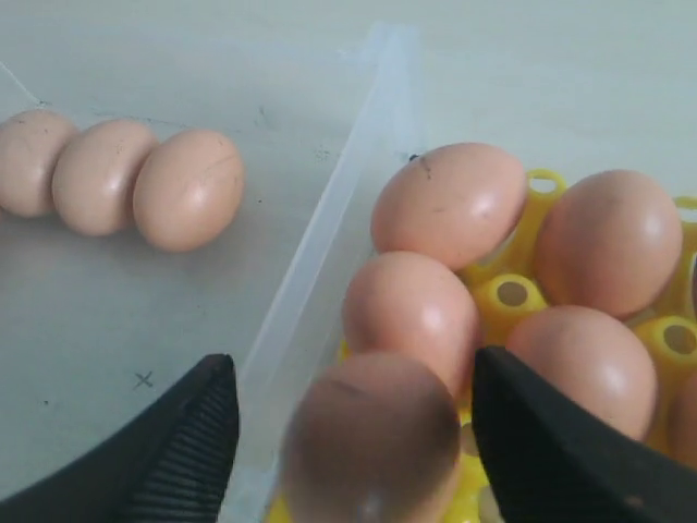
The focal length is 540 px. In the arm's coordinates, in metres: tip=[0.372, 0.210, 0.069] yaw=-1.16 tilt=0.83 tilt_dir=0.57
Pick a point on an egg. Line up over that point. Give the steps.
Egg: at (370, 437)
Going straight down, the gripper lands at: (353, 391)
Error right in the picture ≈ 0.005 m
Error up in the picture ≈ -0.011 m
Picture right, in the arm's axes = (cos(yaw), sin(yaw)) = (cos(-1.16), sin(-1.16)) = (0.399, -0.917)
Picture up, in the arm's axes = (-sin(yaw), cos(yaw)) = (0.917, 0.399)
Move = error right · picture right + error up · picture up = 0.005 · (0.399, -0.917) + (-0.011) · (0.917, 0.399) = (-0.008, -0.009) m
Target = tip + move = (0.372, 0.210) + (-0.008, -0.009) = (0.364, 0.201) m
Length of the move = √((-0.008)² + (-0.009)²) = 0.012 m
Lined up before moving (within 0.02 m)? 0.012 < 0.02, so yes
